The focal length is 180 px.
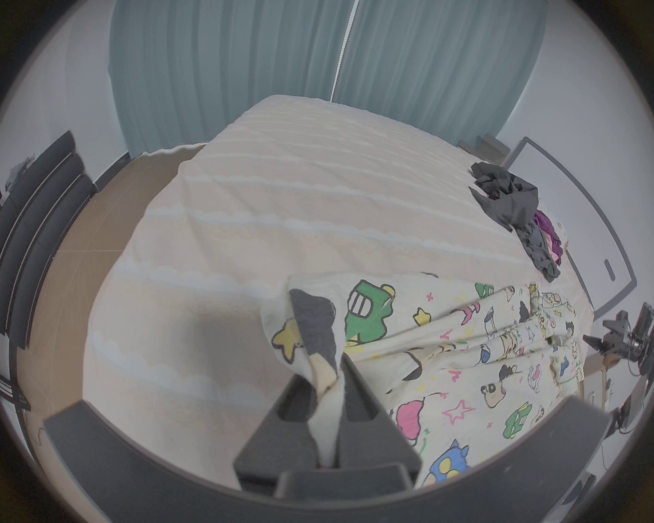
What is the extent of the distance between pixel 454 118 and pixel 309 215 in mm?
1832

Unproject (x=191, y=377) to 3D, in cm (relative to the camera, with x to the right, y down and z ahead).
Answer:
(-9.0, 7.7, 8.7)

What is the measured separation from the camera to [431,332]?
12.6 cm

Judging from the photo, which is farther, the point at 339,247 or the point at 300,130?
the point at 300,130

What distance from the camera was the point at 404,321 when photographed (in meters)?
0.129

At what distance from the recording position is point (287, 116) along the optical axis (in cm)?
43.2

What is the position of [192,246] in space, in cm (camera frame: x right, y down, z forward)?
(-12.5, -1.4, 14.1)

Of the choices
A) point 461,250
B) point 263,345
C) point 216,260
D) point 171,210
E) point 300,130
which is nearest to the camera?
point 263,345

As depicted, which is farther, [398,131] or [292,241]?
[398,131]

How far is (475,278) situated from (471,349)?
11.2cm

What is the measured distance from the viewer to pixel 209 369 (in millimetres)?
93

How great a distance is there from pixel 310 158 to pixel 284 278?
229 mm

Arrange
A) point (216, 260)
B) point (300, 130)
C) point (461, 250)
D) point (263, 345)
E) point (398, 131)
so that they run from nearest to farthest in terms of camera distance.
1. point (263, 345)
2. point (216, 260)
3. point (461, 250)
4. point (300, 130)
5. point (398, 131)

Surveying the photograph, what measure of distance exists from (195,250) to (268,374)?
12.4 centimetres

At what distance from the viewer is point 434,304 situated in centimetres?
14.3

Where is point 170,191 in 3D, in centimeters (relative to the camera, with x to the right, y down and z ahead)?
(-20.5, -9.2, 17.6)

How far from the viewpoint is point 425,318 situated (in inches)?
5.29

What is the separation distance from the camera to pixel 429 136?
0.815 m

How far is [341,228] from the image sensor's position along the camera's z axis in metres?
0.189

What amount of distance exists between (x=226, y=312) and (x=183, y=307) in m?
0.037

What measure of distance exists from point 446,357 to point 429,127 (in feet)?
5.732

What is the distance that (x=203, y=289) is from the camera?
0.403 ft

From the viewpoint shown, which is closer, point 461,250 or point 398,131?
point 461,250
